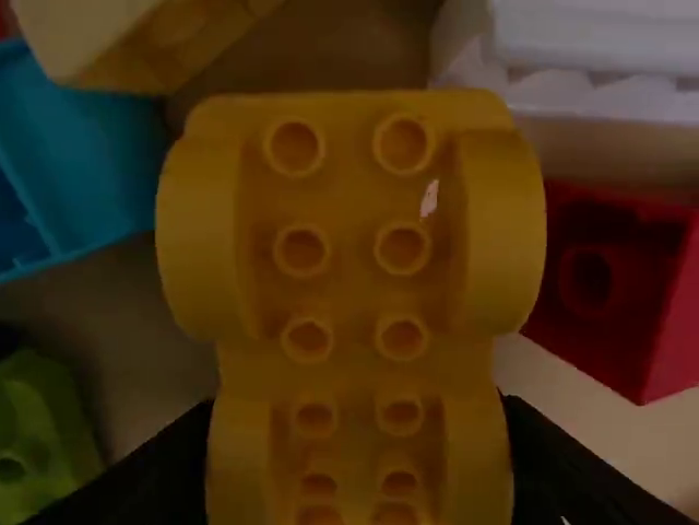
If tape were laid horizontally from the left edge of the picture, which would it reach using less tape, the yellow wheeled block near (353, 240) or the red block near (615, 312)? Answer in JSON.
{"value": "the yellow wheeled block"}
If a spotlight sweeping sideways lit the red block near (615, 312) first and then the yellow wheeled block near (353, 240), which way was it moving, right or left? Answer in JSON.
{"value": "left"}
